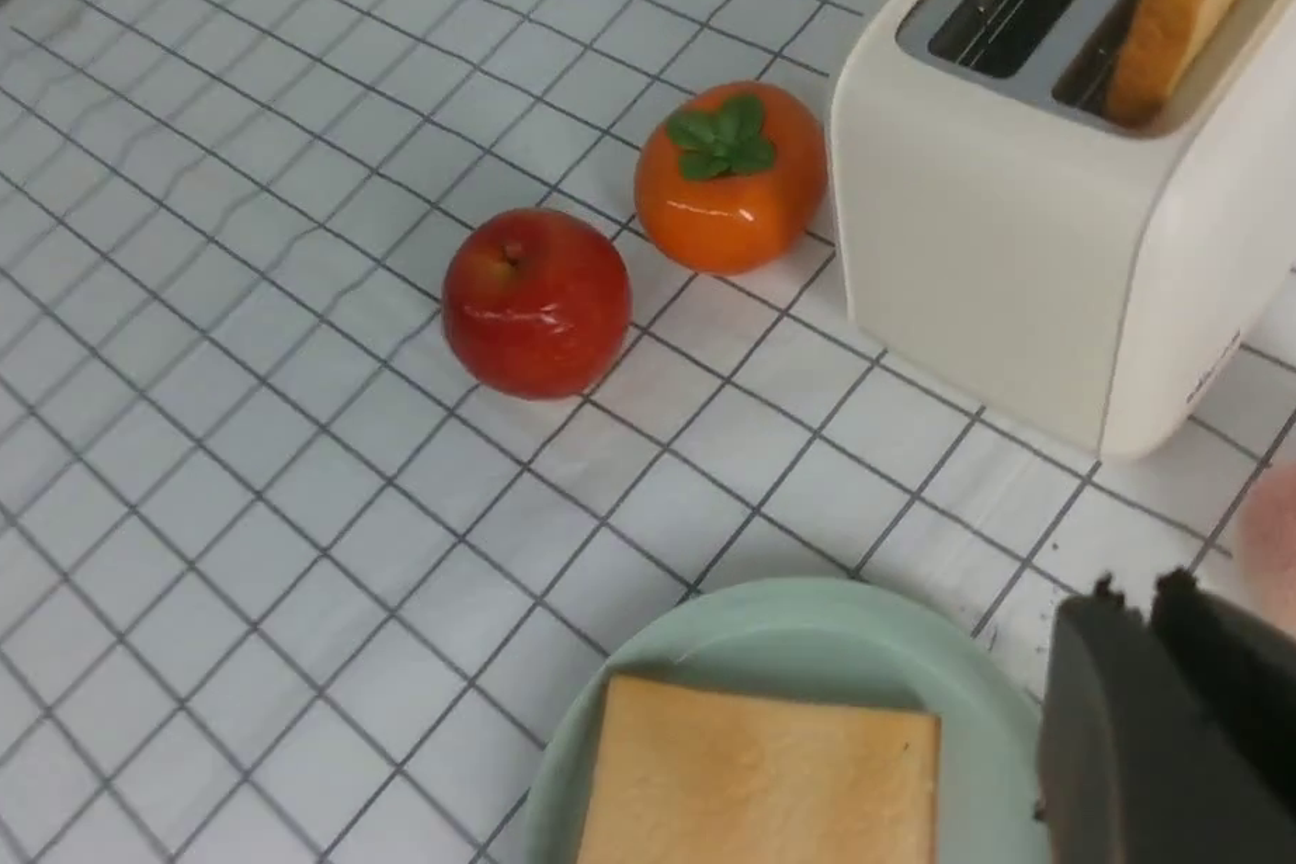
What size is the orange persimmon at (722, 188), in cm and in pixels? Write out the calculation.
Actual size: about 8.8 cm
Edges: (660, 251), (805, 106)
Size in the image = sqrt((805 - 660)^2 + (251 - 106)^2) = 205 px
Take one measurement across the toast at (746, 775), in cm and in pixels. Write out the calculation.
Actual size: about 11.2 cm
Edges: (595, 769), (935, 784)
Size in the image = sqrt((935 - 595)^2 + (784 - 769)^2) = 340 px
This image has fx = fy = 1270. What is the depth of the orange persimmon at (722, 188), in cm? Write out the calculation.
Depth = focal length * actual size / size in the image = 1270 * 8.8 / 205 = 54.5 cm
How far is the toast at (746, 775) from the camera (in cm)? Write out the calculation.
Depth = focal length * actual size / size in the image = 1270 * 11.2 / 340 = 41.8 cm
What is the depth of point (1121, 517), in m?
0.468
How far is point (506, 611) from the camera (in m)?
0.515
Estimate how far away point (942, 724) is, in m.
0.440
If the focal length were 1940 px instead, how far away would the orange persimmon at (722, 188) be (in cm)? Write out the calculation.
Depth = focal length * actual size / size in the image = 1940 * 8.8 / 205 = 83.3 cm
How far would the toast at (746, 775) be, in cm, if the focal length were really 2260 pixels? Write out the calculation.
Depth = focal length * actual size / size in the image = 2260 * 11.2 / 340 = 74.4 cm
